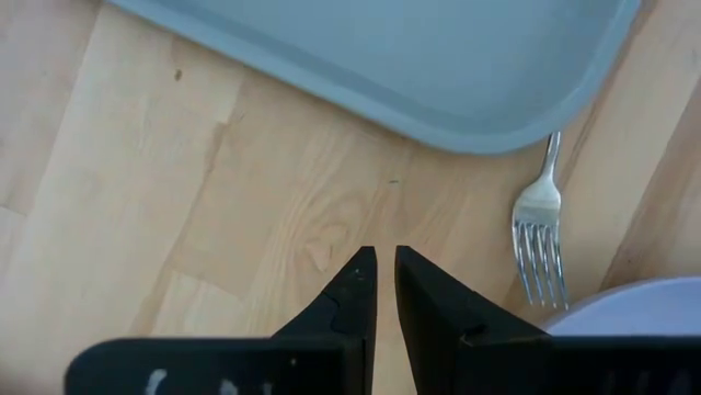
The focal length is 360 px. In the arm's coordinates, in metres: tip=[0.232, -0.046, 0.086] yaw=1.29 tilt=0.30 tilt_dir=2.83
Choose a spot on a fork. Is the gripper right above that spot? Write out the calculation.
Fork: at (537, 207)
Where the gripper would land: (370, 227)
Error right in the image ≈ 0.094 m
Error up in the image ≈ 0.011 m
Image right, in the arm's axes = (cos(yaw), sin(yaw)) = (cos(1.29), sin(1.29)) = (0.277, 0.961)
Image up, in the arm's axes = (-sin(yaw), cos(yaw)) = (-0.961, 0.277)
Move = error right * image right + error up * image up = 0.094 * (0.277, 0.961) + 0.011 * (-0.961, 0.277) = (0.015, 0.093) m
Target = tip + move = (0.232, -0.046) + (0.015, 0.093) = (0.247, 0.047) m
Length of the move = sqrt(0.015^2 + 0.093^2) = 0.094 m
Lined up (within 0.02 m)? 0.094 >= 0.02, so no
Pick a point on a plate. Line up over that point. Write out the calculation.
Plate: at (651, 307)
Where the gripper would land: (370, 227)
Error right in the image ≈ 0.140 m
Error up in the image ≈ -0.038 m
Image right, in the arm's axes = (cos(yaw), sin(yaw)) = (cos(1.29), sin(1.29)) = (0.277, 0.961)
Image up, in the arm's axes = (-sin(yaw), cos(yaw)) = (-0.961, 0.277)
Move = error right * image right + error up * image up = 0.140 * (0.277, 0.961) + (-0.038) * (-0.961, 0.277) = (0.075, 0.124) m
Target = tip + move = (0.232, -0.046) + (0.075, 0.124) = (0.307, 0.078) m
Length of the move = sqrt(0.075^2 + 0.124^2) = 0.145 m
Lined up before the move (within 0.02 m)? 0.145 >= 0.02, so no
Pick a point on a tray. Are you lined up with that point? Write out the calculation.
Tray: at (473, 72)
Where the gripper would land: (370, 227)
Error right in the image ≈ 0.056 m
Error up in the image ≈ 0.086 m
Image right, in the arm's axes = (cos(yaw), sin(yaw)) = (cos(1.29), sin(1.29)) = (0.277, 0.961)
Image up, in the arm's axes = (-sin(yaw), cos(yaw)) = (-0.961, 0.277)
Move = error right * image right + error up * image up = 0.056 * (0.277, 0.961) + 0.086 * (-0.961, 0.277) = (-0.067, 0.078) m
Target = tip + move = (0.232, -0.046) + (-0.067, 0.078) = (0.165, 0.032) m
Length of the move = sqrt((-0.067)^2 + 0.078^2) = 0.103 m
Lined up (within 0.02 m)? 0.103 >= 0.02, so no
